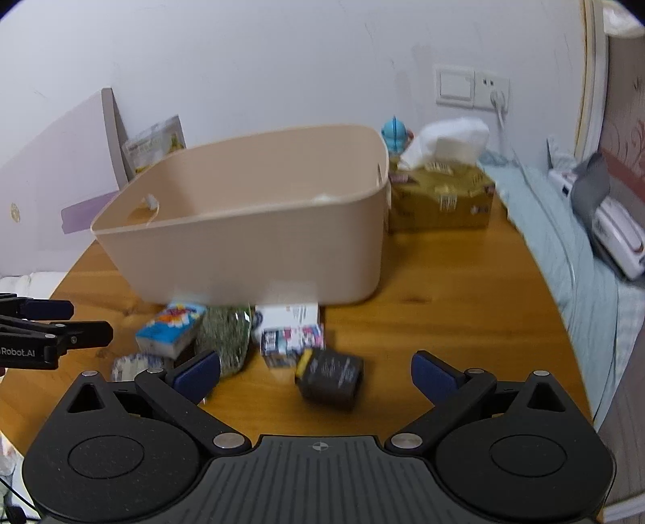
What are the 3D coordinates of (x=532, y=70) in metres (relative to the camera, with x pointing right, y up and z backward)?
(0.457, 0.460, -0.400)

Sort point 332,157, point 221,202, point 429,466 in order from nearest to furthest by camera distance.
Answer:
point 429,466
point 332,157
point 221,202

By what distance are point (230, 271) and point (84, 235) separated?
85.9 centimetres

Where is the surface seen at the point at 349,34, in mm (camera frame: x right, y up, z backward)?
(57, 490, -438)

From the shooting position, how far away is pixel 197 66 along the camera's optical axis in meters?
0.501

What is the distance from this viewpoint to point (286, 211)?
0.190 meters

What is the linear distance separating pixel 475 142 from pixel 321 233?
23.5cm

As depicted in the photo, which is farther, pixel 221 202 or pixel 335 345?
pixel 221 202

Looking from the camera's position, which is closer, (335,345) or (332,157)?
(335,345)

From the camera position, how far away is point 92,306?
33.1 cm

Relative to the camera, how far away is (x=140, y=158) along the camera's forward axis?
1.419ft

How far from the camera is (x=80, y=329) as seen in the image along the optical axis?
15.6 cm

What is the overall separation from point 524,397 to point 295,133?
0.357 meters

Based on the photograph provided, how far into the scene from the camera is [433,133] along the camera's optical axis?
0.289 metres

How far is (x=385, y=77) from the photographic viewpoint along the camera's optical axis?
496 mm

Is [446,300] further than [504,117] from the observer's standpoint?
No

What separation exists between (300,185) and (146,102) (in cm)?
54.9

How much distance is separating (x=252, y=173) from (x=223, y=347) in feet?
0.816

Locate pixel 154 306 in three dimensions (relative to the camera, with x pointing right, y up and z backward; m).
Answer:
(-0.194, -0.026, -0.314)

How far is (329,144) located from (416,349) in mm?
256

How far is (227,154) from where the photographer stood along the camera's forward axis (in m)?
0.360

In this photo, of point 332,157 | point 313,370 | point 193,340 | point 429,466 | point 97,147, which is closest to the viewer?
point 429,466

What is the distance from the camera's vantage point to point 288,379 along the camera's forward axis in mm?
232
